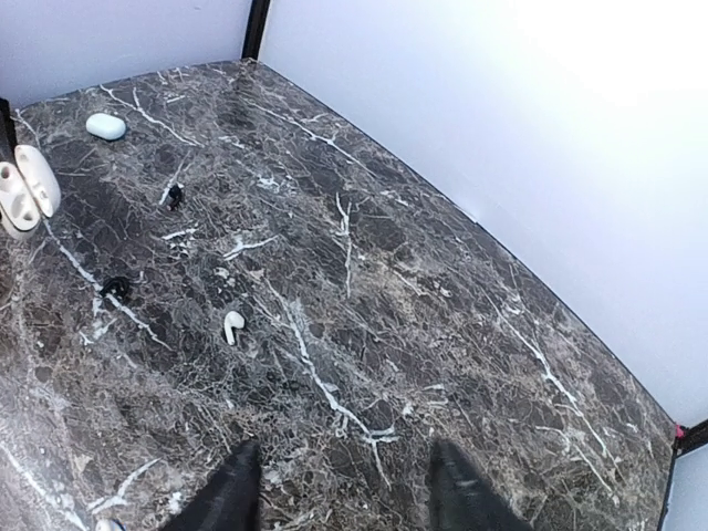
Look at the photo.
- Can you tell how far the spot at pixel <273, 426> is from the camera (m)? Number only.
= 0.286
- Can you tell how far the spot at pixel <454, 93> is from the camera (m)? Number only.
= 0.530
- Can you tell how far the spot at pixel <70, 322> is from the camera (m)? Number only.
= 0.279
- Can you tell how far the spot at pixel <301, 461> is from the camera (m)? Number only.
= 0.274
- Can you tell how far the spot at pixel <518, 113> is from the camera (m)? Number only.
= 0.476
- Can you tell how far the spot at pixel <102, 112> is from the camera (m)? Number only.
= 0.482
